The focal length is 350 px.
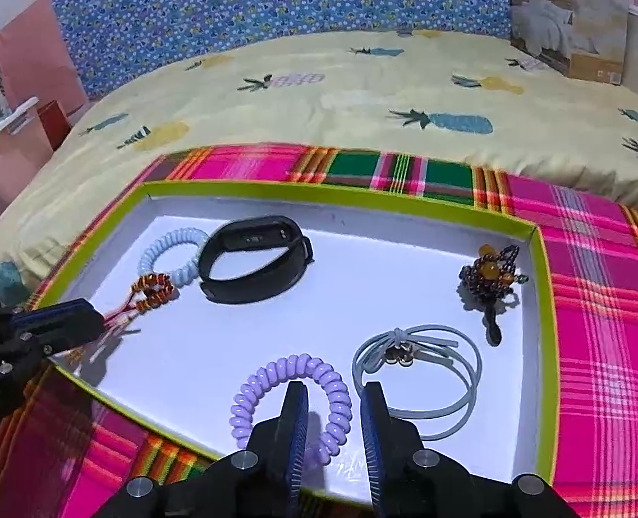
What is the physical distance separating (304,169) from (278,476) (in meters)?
0.242

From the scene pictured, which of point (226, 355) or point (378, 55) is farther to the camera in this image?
point (378, 55)

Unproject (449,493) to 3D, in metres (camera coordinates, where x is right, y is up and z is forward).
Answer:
(0.028, -0.050, 0.058)

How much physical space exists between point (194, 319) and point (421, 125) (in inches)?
17.64

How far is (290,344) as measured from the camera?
0.539 feet

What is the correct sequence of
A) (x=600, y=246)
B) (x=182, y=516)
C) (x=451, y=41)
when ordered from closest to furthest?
(x=182, y=516)
(x=600, y=246)
(x=451, y=41)

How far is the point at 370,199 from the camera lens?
195 millimetres

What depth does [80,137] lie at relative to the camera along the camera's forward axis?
0.774 metres

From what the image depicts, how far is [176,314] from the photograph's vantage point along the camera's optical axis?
18.6cm

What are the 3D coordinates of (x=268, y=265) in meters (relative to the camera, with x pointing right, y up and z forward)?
(-0.026, -0.003, 0.181)

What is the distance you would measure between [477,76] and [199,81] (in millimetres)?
743

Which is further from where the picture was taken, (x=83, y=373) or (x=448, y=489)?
(x=83, y=373)

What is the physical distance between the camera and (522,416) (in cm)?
12.0

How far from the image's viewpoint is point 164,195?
9.79 inches

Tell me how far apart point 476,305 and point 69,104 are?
157.1 centimetres

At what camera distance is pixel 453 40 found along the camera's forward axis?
3.288 ft

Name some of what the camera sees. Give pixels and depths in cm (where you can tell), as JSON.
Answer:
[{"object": "brown bead charm", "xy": [493, 273], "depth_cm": 15.0}, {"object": "purple coil band", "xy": [339, 404]}, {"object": "red cord charm", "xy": [148, 295]}, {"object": "plaid cloth", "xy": [630, 323]}]

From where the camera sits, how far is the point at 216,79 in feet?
2.750
